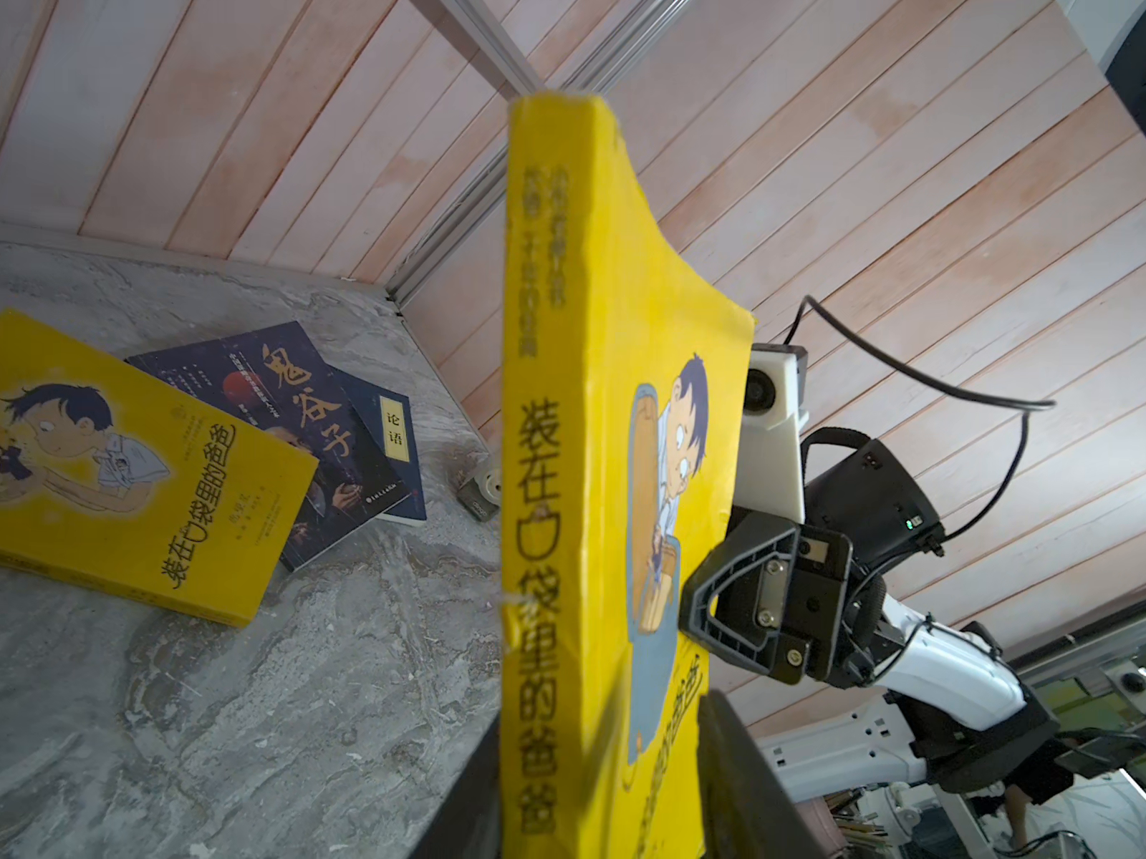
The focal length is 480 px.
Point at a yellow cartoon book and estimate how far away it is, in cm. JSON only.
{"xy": [113, 487], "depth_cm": 32.8}
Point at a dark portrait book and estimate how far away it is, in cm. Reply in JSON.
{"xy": [261, 374], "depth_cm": 45.9}
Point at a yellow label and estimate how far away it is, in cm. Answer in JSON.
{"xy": [395, 427], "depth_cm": 59.5}
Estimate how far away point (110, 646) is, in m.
0.299
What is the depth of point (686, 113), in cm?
69.7
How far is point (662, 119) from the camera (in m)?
0.706
